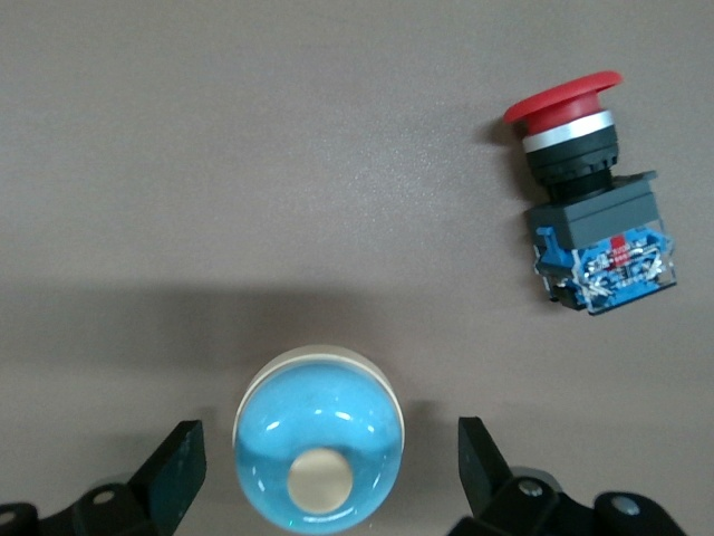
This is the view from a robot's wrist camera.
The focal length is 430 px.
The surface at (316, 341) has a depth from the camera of 16.7 cm.
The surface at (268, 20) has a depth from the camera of 15.6 cm.
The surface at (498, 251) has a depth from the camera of 16.9 cm.
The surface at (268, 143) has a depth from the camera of 16.0 cm.
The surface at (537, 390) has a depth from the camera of 17.4 cm.
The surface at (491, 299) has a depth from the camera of 17.0 cm.
